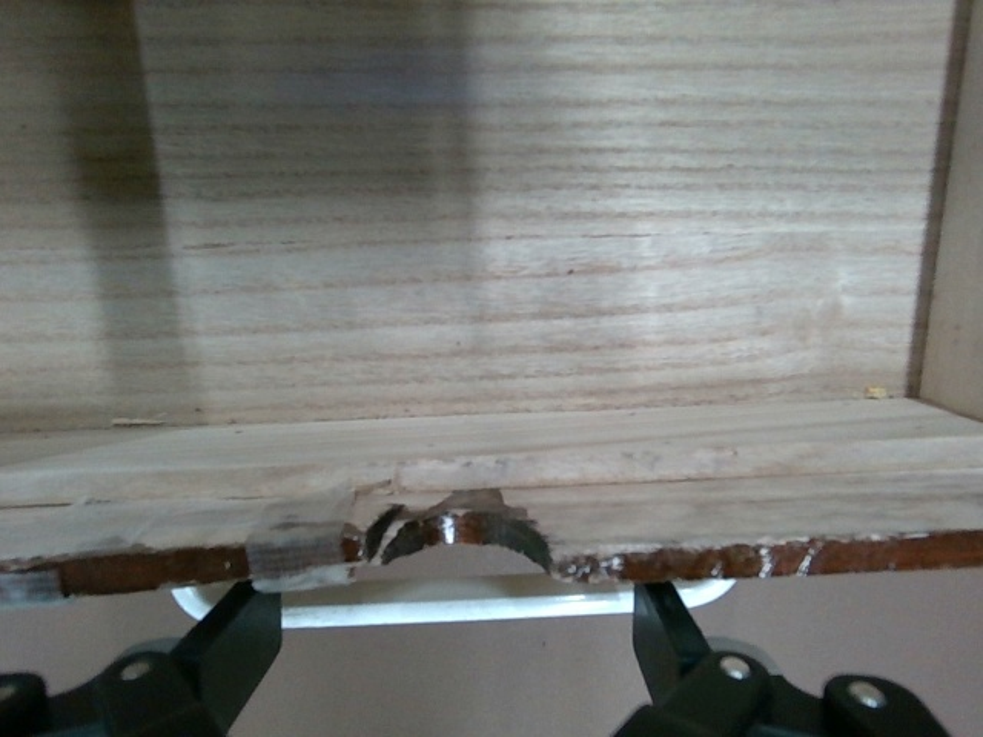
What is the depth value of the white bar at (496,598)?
0.17 meters
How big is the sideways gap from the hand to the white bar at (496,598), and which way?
0.01 meters right
